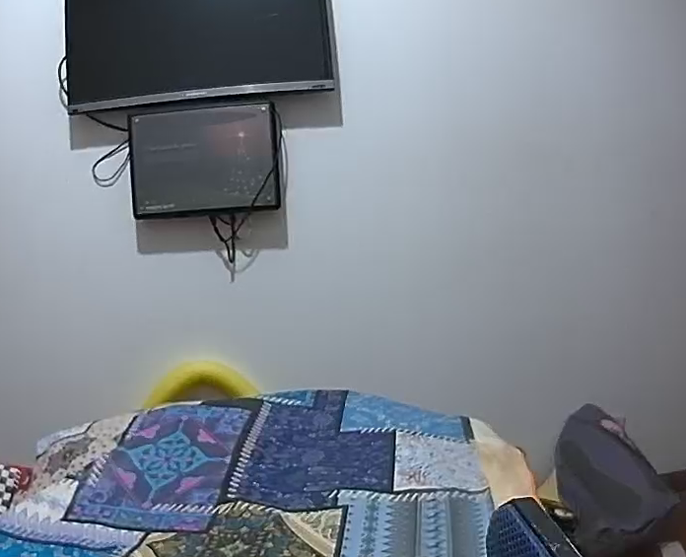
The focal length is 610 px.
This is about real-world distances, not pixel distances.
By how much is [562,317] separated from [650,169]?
0.555 meters

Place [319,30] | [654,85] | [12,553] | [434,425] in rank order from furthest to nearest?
[654,85] → [319,30] → [434,425] → [12,553]

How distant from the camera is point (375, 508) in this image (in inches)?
27.25

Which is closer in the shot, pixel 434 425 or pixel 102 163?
pixel 434 425

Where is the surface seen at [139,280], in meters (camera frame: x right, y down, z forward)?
(-0.560, 0.001, 1.622)

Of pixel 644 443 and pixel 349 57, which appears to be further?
pixel 644 443

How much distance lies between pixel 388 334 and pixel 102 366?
820mm

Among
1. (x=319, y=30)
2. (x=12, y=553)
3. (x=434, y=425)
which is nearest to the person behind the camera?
(x=12, y=553)

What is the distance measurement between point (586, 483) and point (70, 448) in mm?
1393

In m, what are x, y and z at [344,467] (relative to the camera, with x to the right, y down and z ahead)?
(0.006, 0.246, 0.775)

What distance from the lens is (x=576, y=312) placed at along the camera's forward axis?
173.8 centimetres

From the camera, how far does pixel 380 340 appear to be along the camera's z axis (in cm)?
169.4

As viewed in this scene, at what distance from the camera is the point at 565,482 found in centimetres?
167.7

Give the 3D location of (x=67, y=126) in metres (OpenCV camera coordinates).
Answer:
(-0.763, -0.450, 1.572)

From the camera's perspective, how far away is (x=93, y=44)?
1.492m

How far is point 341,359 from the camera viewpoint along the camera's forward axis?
1.688m

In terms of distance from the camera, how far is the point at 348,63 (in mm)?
1624

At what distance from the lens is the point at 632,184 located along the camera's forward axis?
1.719 m

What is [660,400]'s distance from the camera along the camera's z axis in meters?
1.797

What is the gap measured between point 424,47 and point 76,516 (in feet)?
4.823

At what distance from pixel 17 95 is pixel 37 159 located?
0.707 ft

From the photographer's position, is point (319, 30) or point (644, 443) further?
point (644, 443)

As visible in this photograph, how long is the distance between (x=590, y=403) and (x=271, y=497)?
1370 millimetres
